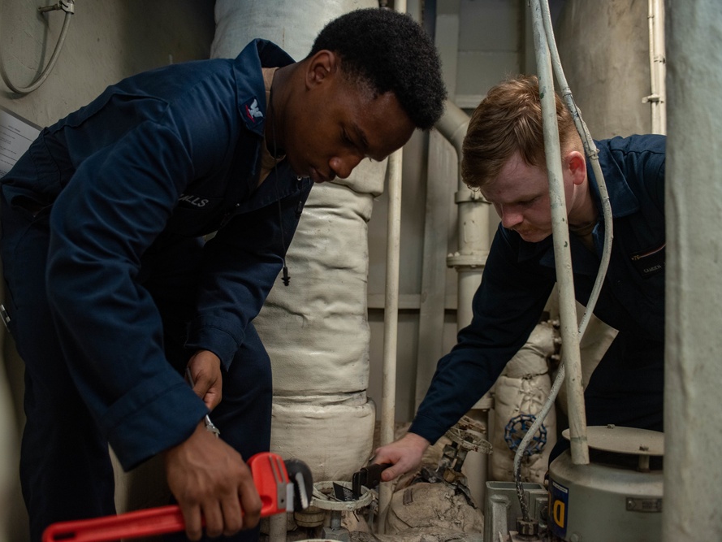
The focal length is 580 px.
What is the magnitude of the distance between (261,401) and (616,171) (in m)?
0.83

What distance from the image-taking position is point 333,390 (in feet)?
4.85

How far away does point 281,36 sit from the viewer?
1.52 meters

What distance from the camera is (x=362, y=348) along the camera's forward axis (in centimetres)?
157

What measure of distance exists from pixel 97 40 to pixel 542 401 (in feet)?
5.35

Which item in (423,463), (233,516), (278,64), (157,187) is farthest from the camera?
(423,463)

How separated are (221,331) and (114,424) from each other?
0.41 meters

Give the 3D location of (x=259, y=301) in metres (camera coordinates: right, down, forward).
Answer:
(-0.21, 0.06, 1.21)

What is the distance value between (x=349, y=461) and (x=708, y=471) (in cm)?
112

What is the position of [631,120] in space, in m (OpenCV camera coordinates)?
(0.82, -0.45, 1.74)

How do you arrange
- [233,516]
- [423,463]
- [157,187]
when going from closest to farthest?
1. [233,516]
2. [157,187]
3. [423,463]

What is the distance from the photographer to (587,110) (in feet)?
6.07

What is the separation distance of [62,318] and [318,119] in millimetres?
476

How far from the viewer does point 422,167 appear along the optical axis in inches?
92.8

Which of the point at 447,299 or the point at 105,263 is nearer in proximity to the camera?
the point at 105,263

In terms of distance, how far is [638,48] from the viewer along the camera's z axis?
1.75m

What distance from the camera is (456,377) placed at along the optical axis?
1.21 m

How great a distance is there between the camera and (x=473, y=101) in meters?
2.38

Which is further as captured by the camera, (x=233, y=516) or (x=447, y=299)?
(x=447, y=299)

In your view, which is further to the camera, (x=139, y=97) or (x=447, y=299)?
(x=447, y=299)

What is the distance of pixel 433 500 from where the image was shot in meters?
1.78

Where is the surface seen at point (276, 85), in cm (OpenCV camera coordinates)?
(-15, -32, 101)

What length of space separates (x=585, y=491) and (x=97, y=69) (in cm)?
139
